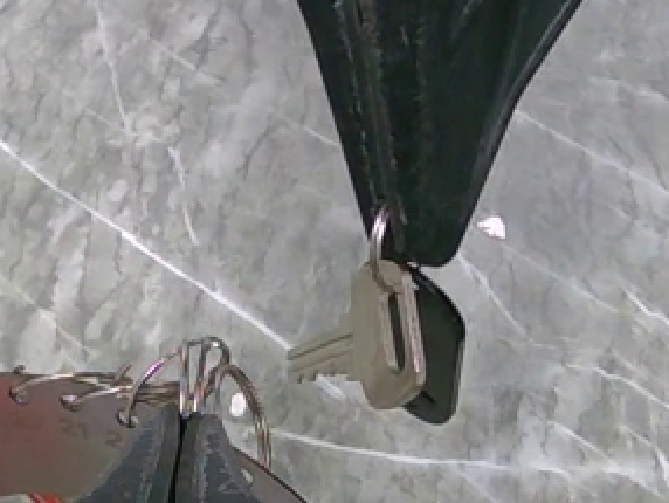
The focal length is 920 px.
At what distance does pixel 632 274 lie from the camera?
0.31 meters

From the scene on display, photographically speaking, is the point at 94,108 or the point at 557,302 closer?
the point at 557,302

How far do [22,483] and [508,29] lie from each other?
12.3 centimetres

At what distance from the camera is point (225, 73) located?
36.4 cm

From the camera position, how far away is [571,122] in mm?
345

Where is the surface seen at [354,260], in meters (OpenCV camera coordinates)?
(0.006, 0.004, 0.314)

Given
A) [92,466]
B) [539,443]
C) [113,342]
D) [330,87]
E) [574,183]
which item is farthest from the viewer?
[574,183]

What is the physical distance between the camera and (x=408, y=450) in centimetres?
27.6

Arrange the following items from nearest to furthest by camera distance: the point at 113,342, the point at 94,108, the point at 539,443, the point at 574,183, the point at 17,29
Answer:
1. the point at 539,443
2. the point at 113,342
3. the point at 574,183
4. the point at 94,108
5. the point at 17,29

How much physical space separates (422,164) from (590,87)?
23.6cm

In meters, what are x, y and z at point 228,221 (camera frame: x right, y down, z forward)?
(-0.038, -0.010, 0.324)

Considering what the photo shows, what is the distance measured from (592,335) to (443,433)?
5.8cm

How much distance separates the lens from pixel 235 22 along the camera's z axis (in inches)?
14.95

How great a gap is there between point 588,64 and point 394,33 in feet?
0.83

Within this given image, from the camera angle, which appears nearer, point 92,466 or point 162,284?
point 92,466

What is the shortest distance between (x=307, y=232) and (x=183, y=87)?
0.09 metres

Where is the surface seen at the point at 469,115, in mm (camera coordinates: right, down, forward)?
(20, -20, 144)

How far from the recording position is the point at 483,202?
1.071 ft

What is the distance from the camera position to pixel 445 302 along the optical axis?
0.16 metres

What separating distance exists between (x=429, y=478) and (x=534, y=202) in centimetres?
10.7

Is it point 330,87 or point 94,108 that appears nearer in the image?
point 330,87

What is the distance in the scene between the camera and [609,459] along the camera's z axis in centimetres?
27.4

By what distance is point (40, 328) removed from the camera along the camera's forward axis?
0.30 meters
